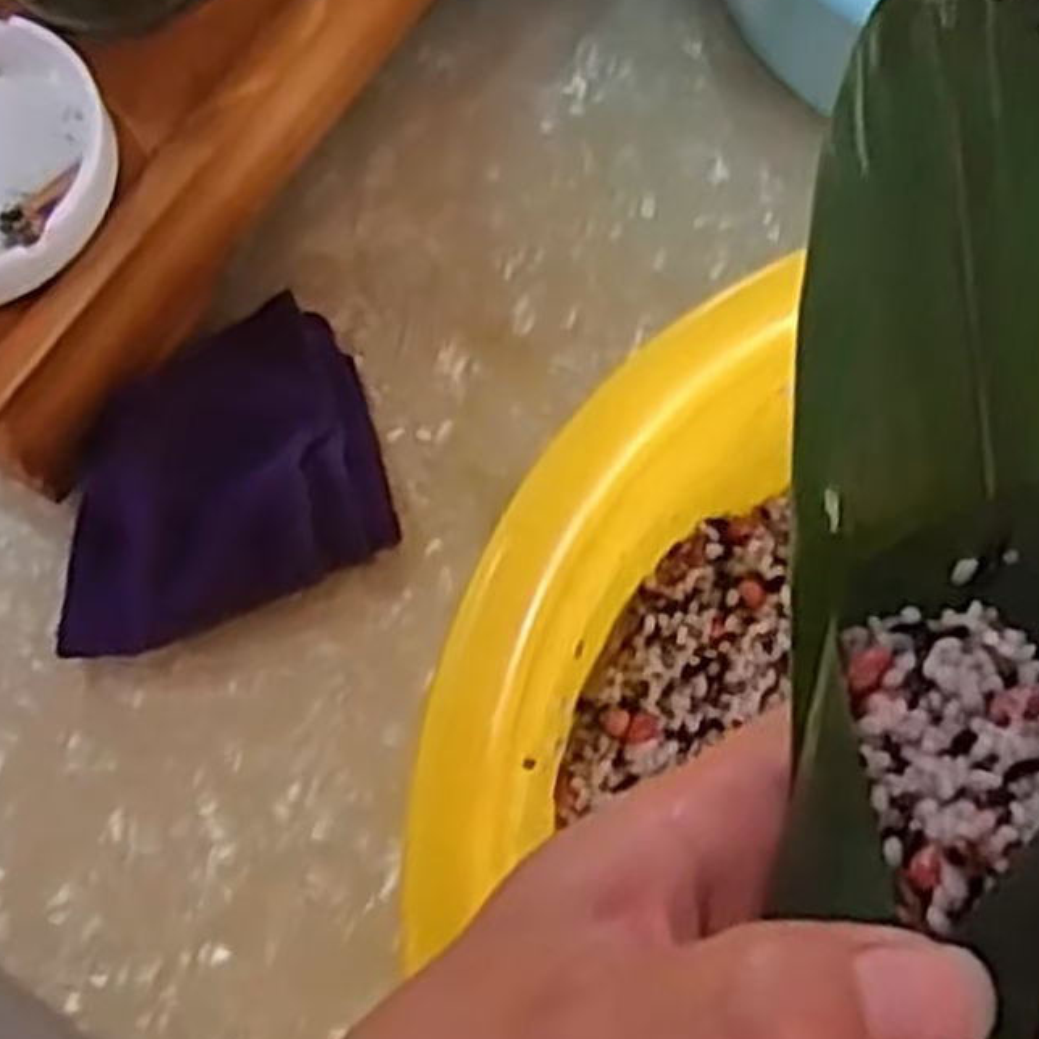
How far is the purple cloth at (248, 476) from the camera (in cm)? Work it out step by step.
Edge pixels: (55, 635), (391, 489)
Real span ≈ 11.3 cm
Apparent span = √((391 − 55)² + (635 − 489)²) = 366 px
Focal length ≈ 1290 px
Depth = focal length × real span / apparent span = 1290 × 11.3 / 366 = 39.8 cm
